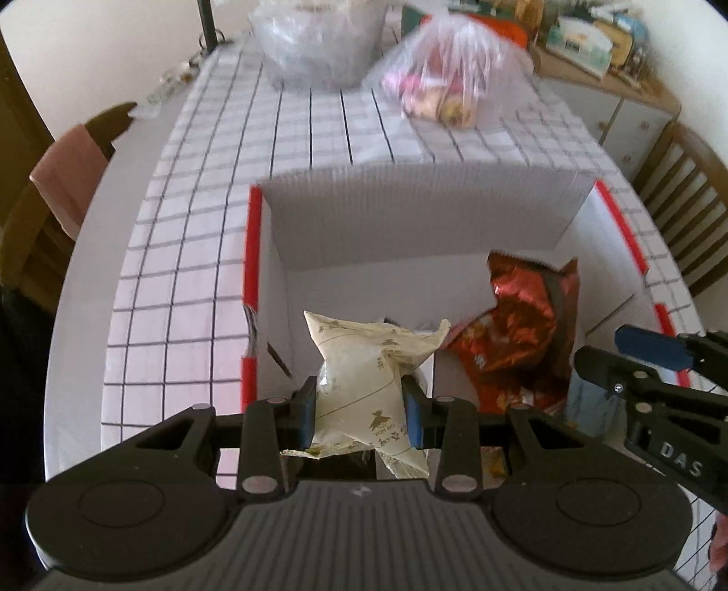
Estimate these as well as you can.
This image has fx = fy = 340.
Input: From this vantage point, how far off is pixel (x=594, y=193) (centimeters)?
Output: Estimated at 22.5 centimeters.
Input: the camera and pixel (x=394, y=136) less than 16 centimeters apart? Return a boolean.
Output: false
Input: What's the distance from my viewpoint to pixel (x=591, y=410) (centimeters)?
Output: Estimated at 19.8 centimeters.
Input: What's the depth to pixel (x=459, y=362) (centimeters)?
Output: Looks like 25.1 centimeters.
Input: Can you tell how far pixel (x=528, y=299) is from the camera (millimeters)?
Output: That's 196 millimeters.
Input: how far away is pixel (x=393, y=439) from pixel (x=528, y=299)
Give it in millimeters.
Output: About 129 millimeters, straight-line.
